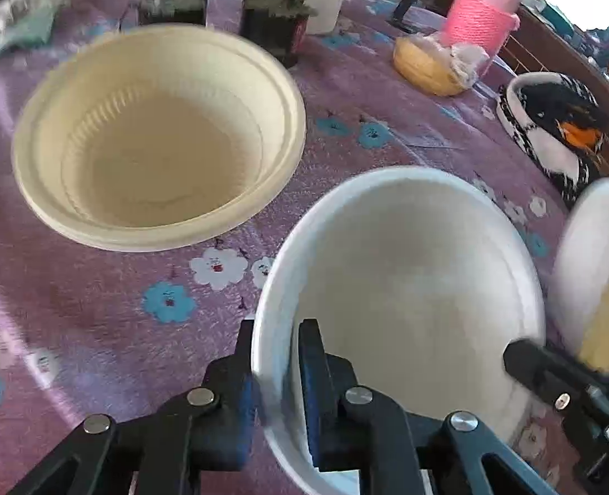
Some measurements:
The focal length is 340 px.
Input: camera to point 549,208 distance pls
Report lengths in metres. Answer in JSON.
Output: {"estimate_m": 0.261}
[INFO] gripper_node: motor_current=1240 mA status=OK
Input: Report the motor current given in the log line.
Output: 1240 mA
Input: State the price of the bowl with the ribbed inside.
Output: Can't tell from the photo.
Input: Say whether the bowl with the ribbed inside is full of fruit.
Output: No, that bowl is empty.
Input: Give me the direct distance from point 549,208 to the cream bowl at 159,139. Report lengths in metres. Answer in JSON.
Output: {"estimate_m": 0.331}
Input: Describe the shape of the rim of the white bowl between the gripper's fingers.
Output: Round, like an oval from this angle.
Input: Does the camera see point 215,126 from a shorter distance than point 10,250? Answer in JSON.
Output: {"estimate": false}
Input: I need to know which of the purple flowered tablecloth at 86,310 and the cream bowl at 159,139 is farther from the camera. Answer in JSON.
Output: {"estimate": "cream bowl"}
